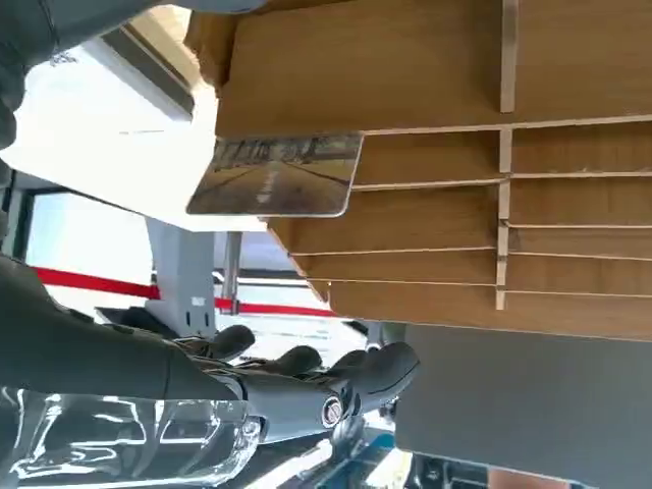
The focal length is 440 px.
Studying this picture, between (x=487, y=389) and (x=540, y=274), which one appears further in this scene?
(x=487, y=389)

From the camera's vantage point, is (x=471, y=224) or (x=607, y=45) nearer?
(x=607, y=45)

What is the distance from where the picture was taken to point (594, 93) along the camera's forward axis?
12.2 centimetres

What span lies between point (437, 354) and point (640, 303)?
0.15m

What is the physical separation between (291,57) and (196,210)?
6.4cm

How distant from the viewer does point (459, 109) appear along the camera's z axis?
0.433ft

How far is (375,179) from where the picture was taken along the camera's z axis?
165 millimetres

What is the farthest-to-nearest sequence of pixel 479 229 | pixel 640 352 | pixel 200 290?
pixel 200 290 > pixel 640 352 > pixel 479 229

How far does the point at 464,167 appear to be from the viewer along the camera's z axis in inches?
6.07

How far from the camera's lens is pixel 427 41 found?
141mm

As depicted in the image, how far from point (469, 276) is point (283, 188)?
116 mm

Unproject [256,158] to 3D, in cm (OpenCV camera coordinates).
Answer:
(-2.3, -2.9, 14.7)

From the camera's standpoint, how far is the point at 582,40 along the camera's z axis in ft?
0.41

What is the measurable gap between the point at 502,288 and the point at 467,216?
0.04 m

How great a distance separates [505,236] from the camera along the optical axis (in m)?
0.17

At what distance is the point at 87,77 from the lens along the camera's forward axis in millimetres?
215

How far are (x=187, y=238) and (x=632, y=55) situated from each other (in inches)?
61.18

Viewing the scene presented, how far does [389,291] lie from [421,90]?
0.442 feet

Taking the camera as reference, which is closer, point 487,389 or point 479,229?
point 479,229

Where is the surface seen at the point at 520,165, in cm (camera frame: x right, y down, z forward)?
(6.3, -2.6, 14.7)

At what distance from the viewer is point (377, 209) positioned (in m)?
0.21

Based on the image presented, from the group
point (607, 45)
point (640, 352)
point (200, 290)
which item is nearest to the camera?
point (607, 45)

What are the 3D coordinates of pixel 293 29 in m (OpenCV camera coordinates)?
(-0.012, -0.077, 0.157)
